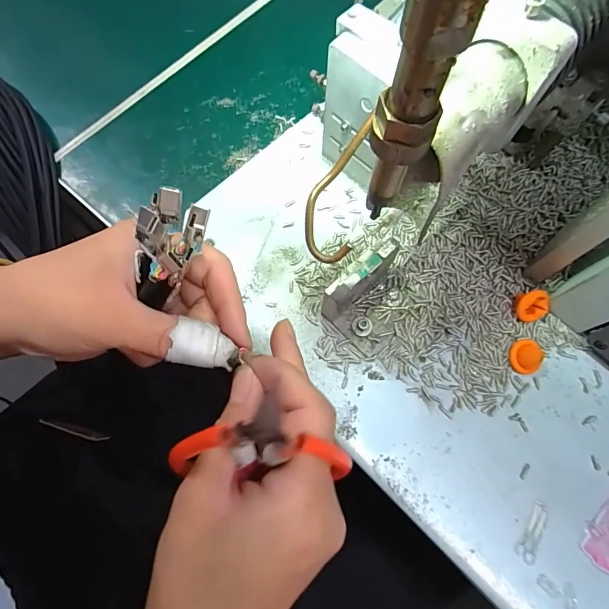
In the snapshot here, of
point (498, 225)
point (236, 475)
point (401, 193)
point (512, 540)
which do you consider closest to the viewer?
point (236, 475)

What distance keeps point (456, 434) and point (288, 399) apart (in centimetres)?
12.2

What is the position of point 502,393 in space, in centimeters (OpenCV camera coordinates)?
(11.5, 5.2, 23.2)

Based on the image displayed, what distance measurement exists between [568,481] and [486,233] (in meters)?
0.15

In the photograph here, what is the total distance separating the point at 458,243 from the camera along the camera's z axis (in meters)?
0.26

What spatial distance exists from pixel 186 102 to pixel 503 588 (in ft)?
1.24

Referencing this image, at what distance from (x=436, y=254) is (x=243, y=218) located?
130 mm

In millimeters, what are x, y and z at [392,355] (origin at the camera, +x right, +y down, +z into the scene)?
(53, 30, 238)

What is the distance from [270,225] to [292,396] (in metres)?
0.14

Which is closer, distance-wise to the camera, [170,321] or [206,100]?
[170,321]

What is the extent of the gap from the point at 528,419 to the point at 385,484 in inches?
3.59

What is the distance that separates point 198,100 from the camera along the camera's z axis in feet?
1.04

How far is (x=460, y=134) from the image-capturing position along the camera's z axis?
14.4 centimetres

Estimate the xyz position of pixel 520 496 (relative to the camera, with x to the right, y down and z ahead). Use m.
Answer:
(0.116, 0.103, 0.214)

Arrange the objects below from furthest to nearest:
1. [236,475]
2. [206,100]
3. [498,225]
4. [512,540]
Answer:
[206,100] > [498,225] > [512,540] > [236,475]

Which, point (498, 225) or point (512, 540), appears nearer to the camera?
point (512, 540)

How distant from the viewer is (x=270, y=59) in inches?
13.00

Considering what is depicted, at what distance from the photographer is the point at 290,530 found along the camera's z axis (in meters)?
0.13

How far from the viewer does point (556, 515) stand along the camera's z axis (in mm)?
211

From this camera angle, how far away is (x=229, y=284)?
0.18 metres

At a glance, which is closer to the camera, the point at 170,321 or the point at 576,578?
the point at 170,321

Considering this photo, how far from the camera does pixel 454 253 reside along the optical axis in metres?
0.26

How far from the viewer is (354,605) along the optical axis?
0.38 meters
